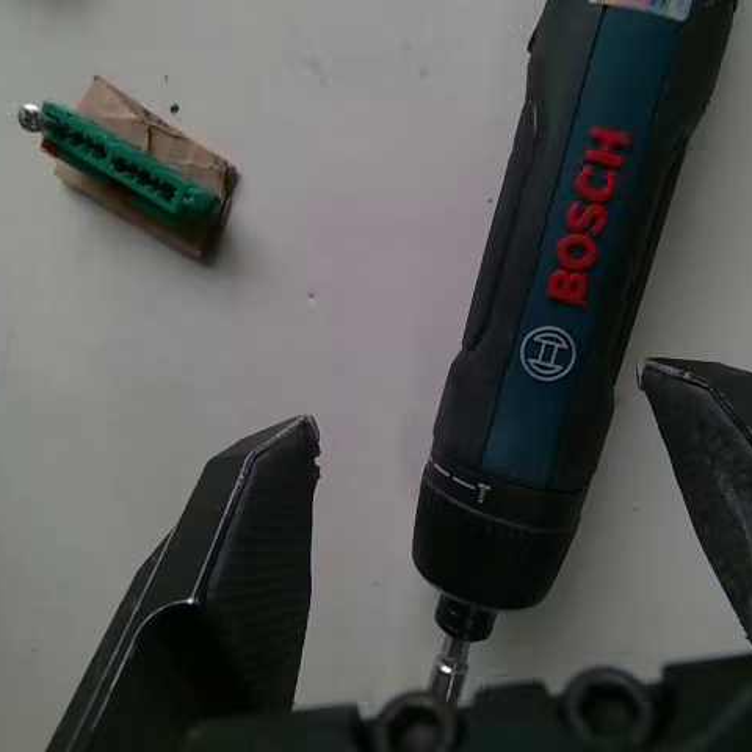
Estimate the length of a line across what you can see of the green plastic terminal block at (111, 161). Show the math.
True span ≈ 4.6 cm
Edge pixels: (43, 122), (213, 221)
Span in the image = sqrt((213 - 43)^2 + (221 - 122)^2) = 197 px
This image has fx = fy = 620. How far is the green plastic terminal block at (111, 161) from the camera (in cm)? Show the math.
Depth = focal length * true span / span in the image = 620 * 4.6 / 197 = 14.5 cm
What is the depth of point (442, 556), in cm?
13.0
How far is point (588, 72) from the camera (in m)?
0.115
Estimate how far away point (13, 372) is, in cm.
16.9
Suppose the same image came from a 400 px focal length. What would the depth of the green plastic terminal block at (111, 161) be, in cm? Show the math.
Depth = focal length * true span / span in the image = 400 * 4.6 / 197 = 9.3 cm
